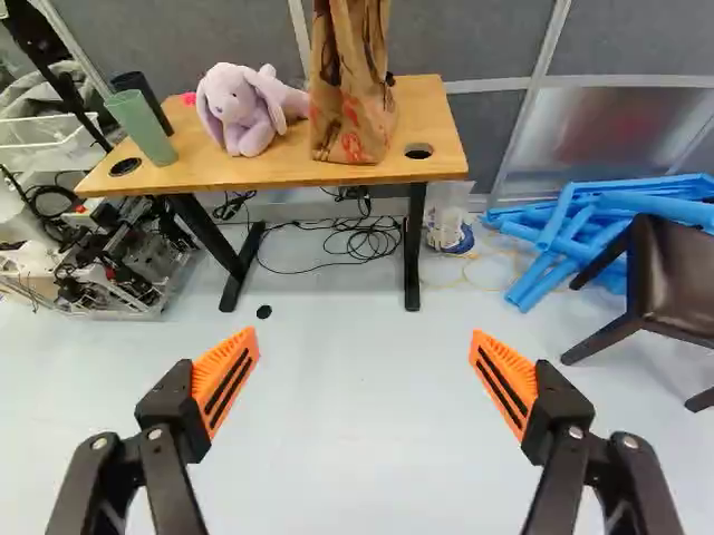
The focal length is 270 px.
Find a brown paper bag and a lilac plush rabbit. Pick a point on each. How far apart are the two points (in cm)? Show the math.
Brown paper bag: pixel (351, 83), depth ≈ 51.1 cm
Lilac plush rabbit: pixel (243, 108), depth ≈ 65.2 cm
Difference across the image ≈ 27.8 cm
Depth difference = 65.2 - 51.1 = 14.1 cm
Total distance = √(difference across the image² + depth difference²) = √(27.8² + 14.1²) = 31.2 cm
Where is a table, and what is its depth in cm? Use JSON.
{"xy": [430, 106], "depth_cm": 82.1}
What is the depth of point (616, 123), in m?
1.135
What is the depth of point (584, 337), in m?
1.092
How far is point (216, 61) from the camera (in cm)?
97.9
